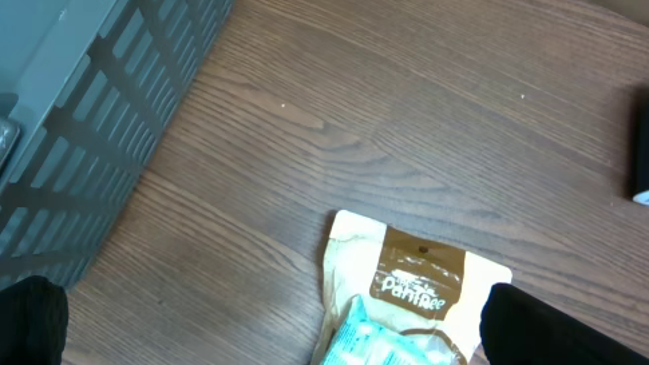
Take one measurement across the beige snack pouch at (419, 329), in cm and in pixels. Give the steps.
Real size ≈ 12.8 cm
Edges: (325, 298), (476, 348)
Size in pixels = √((476 − 325)² + (348 − 298)²) = 159 px
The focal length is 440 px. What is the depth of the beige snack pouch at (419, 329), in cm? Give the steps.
Depth = focal length × real size ÷ size in pixels = 440 × 12.8 ÷ 159 = 35.4 cm
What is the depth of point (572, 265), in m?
0.398
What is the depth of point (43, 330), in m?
0.090
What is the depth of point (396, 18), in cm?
44.8
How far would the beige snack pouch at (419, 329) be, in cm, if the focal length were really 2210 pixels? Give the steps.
Depth = focal length × real size ÷ size in pixels = 2210 × 12.8 ÷ 159 = 177.9 cm
